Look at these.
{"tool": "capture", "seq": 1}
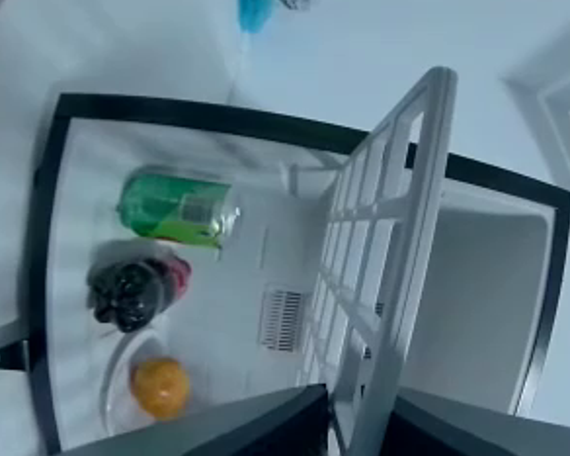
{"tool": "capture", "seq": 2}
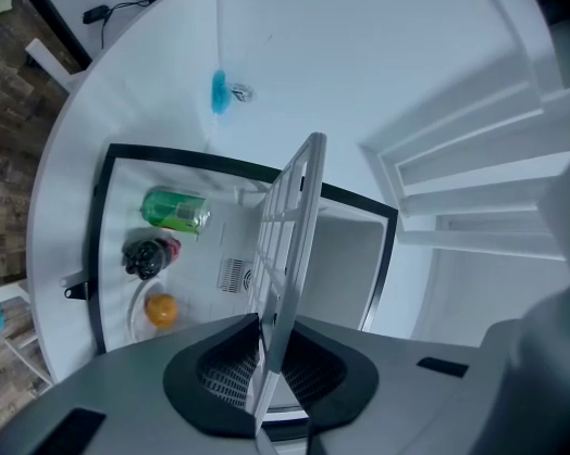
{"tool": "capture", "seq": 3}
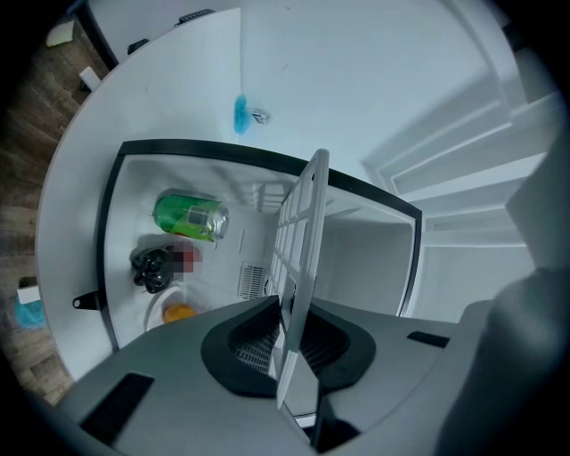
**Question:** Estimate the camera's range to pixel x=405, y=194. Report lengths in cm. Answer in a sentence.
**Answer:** Looking through the camera, pixel x=405, y=194 is about 83.0 centimeters away.

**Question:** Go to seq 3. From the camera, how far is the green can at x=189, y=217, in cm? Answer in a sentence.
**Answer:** The green can at x=189, y=217 appears at a camera distance of 17.0 centimeters.

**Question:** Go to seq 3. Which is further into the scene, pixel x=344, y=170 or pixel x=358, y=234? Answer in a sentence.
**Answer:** Comparing how far pixel x=344, y=170 and pixel x=358, y=234 are from the camera, the farther is pixel x=344, y=170.

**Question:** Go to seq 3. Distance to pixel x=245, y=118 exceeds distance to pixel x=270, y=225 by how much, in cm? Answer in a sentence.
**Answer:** The depth of pixel x=245, y=118 exceeds that of pixel x=270, y=225 by 18.0 centimeters.

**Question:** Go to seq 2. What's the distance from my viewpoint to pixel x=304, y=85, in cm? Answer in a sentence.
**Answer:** The estimated depth of pixel x=304, y=85 from the camera is 55.9 centimeters.

